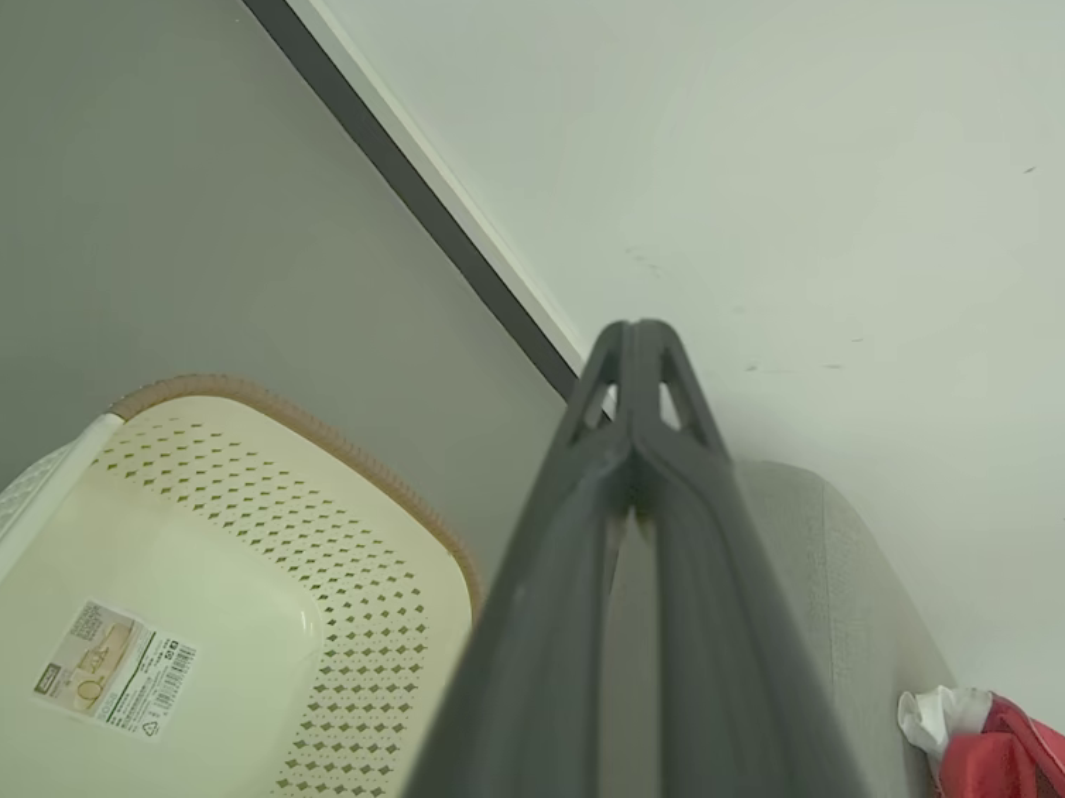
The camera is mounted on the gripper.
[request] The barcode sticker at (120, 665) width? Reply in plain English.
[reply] The barcode sticker at (120, 665) is roughly 8.1 centimetres across.
